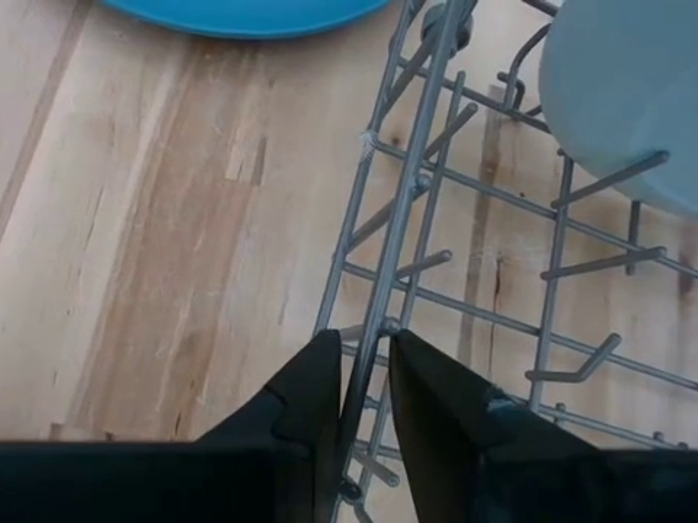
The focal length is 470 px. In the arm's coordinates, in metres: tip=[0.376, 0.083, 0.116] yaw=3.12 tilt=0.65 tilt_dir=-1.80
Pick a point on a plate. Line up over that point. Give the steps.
Plate: pixel (662, 73)
Going straight down, the gripper lands at: (365, 344)
Error right in the picture: about 0.093 m
Error up in the picture: about 0.082 m
Picture right, in the arm's axes = (cos(yaw), sin(yaw)) = (cos(3.12), sin(3.12)) = (-1.000, 0.022)
Picture up, in the arm's axes = (-sin(yaw), cos(yaw)) = (-0.022, -1.000)
Move = error right * picture right + error up * picture up = 0.093 * (-1.000, 0.022) + 0.082 * (-0.022, -1.000) = (-0.095, -0.080) m
Target = tip + move = (0.376, 0.083) + (-0.095, -0.080) = (0.281, 0.003) m
Distance to move = sqrt((-0.095)^2 + (-0.080)^2) = 0.124 m
Lined up before the move (within 0.02 m)? 0.124 >= 0.02, so no
